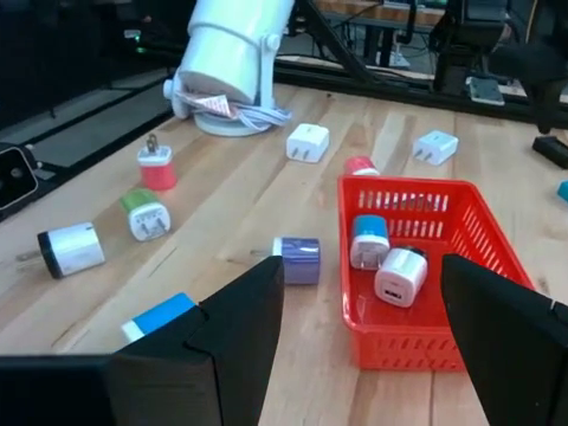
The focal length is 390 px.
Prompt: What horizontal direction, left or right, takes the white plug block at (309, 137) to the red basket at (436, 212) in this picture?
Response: right

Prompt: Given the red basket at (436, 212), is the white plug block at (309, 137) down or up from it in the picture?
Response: up

